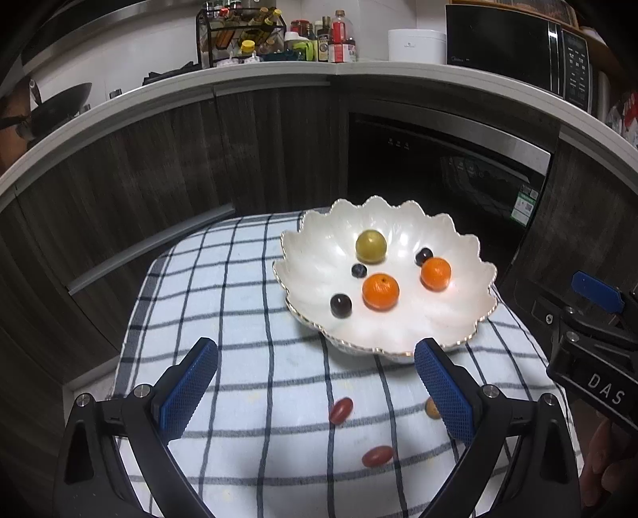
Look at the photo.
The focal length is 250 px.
Seen from the camera, pixel column 258, row 242 lies at a depth of 43.2 centimeters.
The estimated depth of pixel column 161, row 302 from the camera is 32.6 centimeters.
Between the checked cloth seen at column 247, row 343 and pixel column 439, row 146, the distance is 58.5 centimeters.
The distance from the camera to pixel column 234, row 179 exceeds that to the checked cloth seen at column 247, row 343 by 35.0 centimeters.
Of pixel column 284, row 416 and pixel column 439, row 146, the camera is farther from pixel column 439, row 146.
